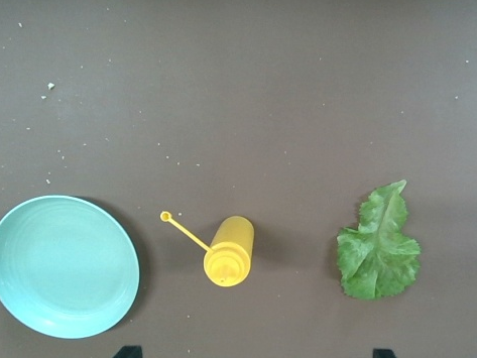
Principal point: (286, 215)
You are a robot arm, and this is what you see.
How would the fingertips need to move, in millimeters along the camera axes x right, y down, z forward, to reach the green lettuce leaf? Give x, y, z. (134, -4, 366)
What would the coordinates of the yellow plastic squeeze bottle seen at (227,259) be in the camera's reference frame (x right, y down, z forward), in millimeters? (-58, 43, 380)
